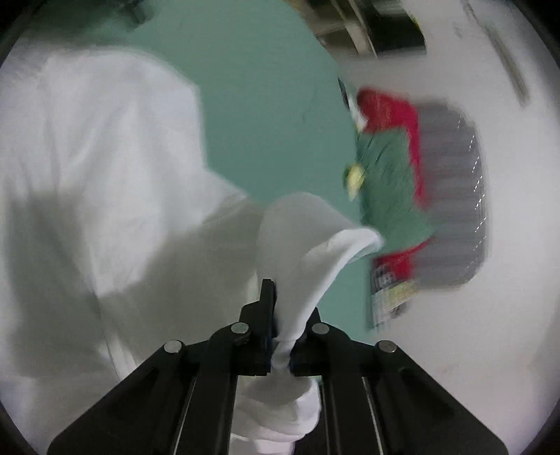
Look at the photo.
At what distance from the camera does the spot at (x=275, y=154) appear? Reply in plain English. 0.417 metres or so.
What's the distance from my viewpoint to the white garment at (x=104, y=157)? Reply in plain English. It's roughly 0.154 metres from the lens.
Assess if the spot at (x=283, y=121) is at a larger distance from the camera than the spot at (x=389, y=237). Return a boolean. false
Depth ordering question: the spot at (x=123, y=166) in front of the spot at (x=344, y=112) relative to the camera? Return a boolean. true
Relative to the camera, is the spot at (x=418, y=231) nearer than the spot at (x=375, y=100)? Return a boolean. true
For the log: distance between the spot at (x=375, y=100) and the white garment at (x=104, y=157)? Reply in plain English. Roughly 1.376 metres in a straight line.
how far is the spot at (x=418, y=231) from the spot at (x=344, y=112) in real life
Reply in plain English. Estimated: 0.701 metres.
